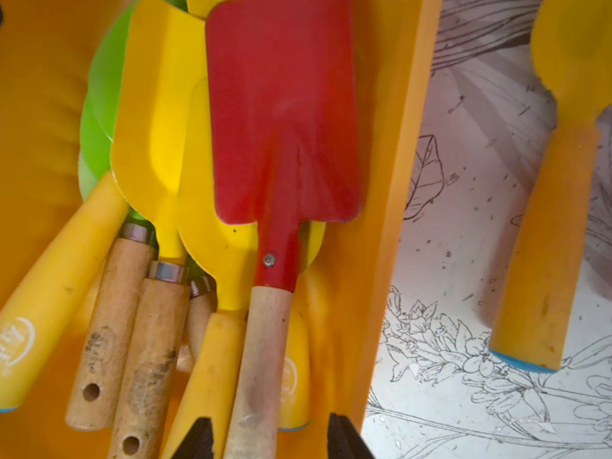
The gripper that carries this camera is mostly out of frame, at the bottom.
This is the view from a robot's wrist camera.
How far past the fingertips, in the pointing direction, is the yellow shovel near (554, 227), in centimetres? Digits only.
6
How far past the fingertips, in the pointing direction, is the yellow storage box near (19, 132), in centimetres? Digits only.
8
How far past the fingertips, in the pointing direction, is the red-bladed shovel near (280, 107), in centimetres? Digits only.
7
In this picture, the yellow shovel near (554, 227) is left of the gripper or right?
right
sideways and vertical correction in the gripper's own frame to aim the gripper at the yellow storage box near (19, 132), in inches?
left by 4 / up by 3
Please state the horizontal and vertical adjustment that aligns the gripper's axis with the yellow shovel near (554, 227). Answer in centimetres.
right by 12 / up by 4
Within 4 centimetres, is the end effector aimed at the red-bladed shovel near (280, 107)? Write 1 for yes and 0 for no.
0
